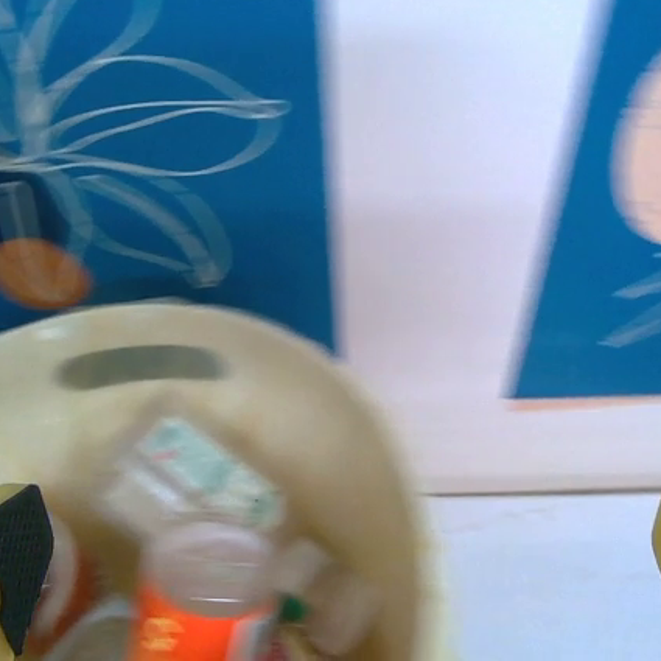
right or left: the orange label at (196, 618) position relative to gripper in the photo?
Left

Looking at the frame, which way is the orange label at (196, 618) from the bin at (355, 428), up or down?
Down

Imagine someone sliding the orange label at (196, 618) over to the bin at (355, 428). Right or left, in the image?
Right

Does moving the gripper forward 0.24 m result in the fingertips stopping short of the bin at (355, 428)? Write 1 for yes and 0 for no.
0

